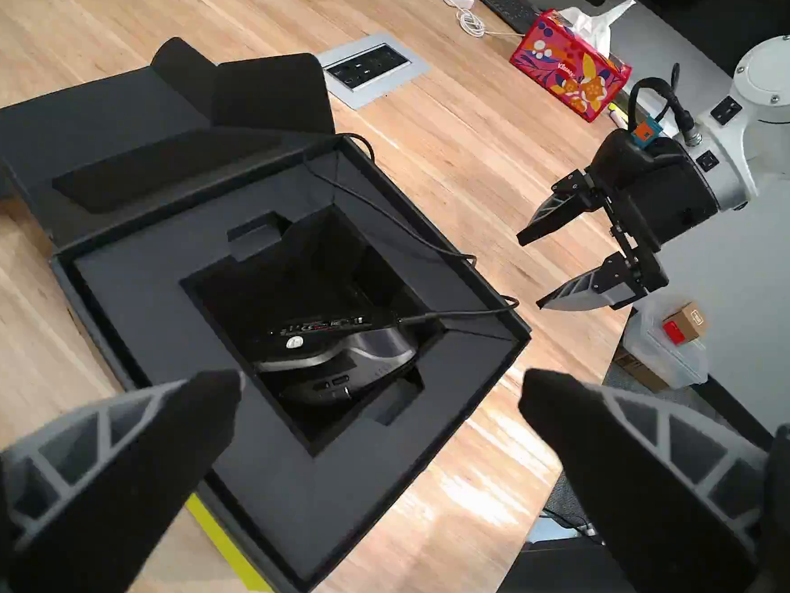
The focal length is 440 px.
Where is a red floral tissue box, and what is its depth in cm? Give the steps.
Pixel: (554, 57)
Edges: (528, 32), (613, 97)
Size in the image = √((613 - 528)² + (97 - 32)²) = 107 px
True size ≈ 22.4 cm
Depth = focal length × true size / size in the image = 440 × 22.4 / 107 = 92.1 cm
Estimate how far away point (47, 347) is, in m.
0.316
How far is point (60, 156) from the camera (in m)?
0.392
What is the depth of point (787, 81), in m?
0.255
